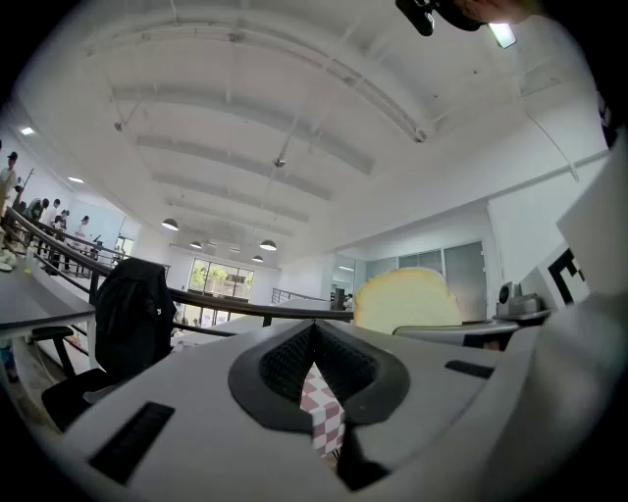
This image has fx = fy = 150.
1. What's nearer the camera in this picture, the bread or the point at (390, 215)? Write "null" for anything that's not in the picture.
the bread
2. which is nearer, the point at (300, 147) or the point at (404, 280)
the point at (404, 280)
